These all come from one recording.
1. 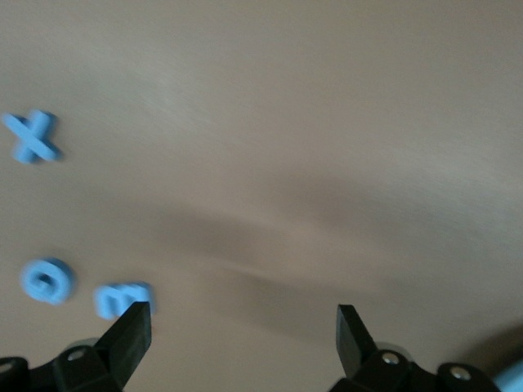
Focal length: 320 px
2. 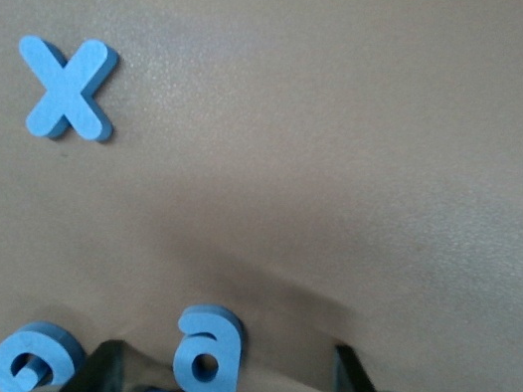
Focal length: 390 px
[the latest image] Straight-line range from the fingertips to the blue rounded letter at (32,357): 7.6 centimeters.
